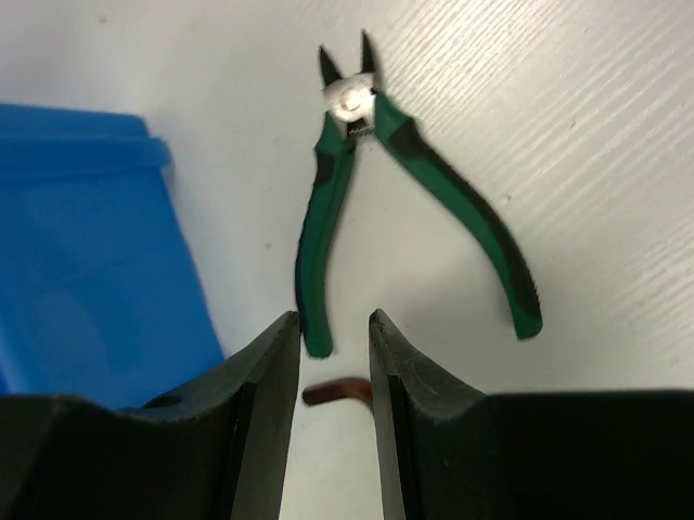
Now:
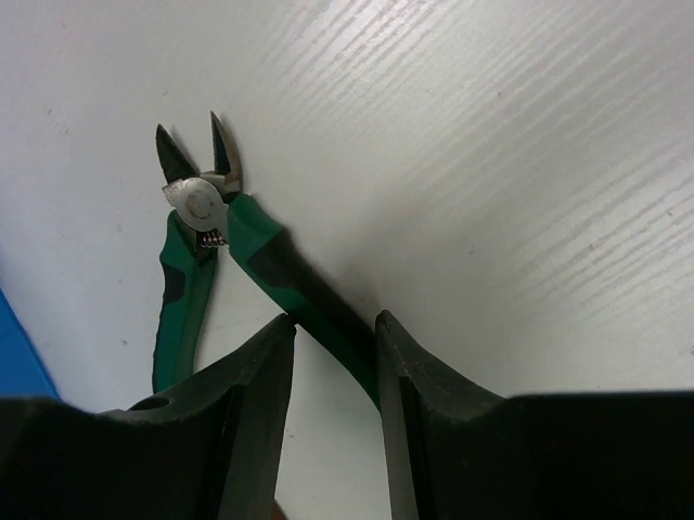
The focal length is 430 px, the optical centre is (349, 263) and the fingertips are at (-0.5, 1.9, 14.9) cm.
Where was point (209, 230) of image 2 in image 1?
[358, 119]
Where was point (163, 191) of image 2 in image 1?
[321, 92]
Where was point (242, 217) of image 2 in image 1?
[383, 106]
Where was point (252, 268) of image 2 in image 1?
[392, 144]
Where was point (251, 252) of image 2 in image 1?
[390, 133]
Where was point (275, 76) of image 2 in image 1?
out of view
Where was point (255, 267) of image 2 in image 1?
[395, 143]
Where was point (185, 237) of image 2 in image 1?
[337, 129]
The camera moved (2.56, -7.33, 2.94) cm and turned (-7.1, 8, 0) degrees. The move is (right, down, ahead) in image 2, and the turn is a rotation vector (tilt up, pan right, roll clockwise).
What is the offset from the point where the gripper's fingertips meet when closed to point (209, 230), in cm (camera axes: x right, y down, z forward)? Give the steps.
Match in image 1: (358, 119)
Lens distortion: small
Without the rotation = (358, 119) rotated by (7.1, -8, 0) degrees = (297, 55)
Parallax in y = 55 − 230 = -175 px
Pixels from centre = 55 − 263 = -208 px
Depth = (focal length × move down − pixels from centre × move ahead) ÷ parallax = (430 × (-7.33) − (-208) × 2.94) ÷ (-175) = (-3151.9 − (-611.52)) ÷ (-175) = -2540.38 ÷ (-175) = 14.5 cm
Right of the camera = (x − centre x) × depth ÷ focal length = (209 − 349) × 14.5 ÷ 430 = -4.7 cm
Down from the camera = (y − centre y) × depth ÷ focal length = (230 − 263) × 14.5 ÷ 430 = -1.1 cm
From the fingertips = (right, down, depth) − fingertips = (-4.7, -1.1, 14.5) − (-0.5, 1.9, 14.9) = (-4.2, -3.0, -0.4) cm
Between the fingers? no
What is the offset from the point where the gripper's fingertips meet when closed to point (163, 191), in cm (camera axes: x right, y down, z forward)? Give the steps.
Match in image 1: (321, 92)
Lens distortion: small
Without the rotation = (321, 92) rotated by (7.1, -8, 0) degrees = (256, 22)
Parallax in y = 22 − 191 = -169 px
Pixels from centre = 22 − 263 = -241 px
Depth = (focal length × move down − pixels from centre × move ahead) ÷ parallax = (430 × (-7.33) − (-241) × 2.94) ÷ (-169) = (-3151.9 − (-708.54)) ÷ (-169) = -2443.36 ÷ (-169) = 14.5 cm
Right of the camera = (x − centre x) × depth ÷ focal length = (163 − 349) × 14.5 ÷ 430 = -6.3 cm
Down from the camera = (y − centre y) × depth ÷ focal length = (191 − 263) × 14.5 ÷ 430 = -2.4 cm
From the fingertips = (right, down, depth) − fingertips = (-6.3, -2.4, 14.5) − (-0.5, 1.9, 14.9) = (-5.8, -4.3, -0.4) cm
Between the fingers? no
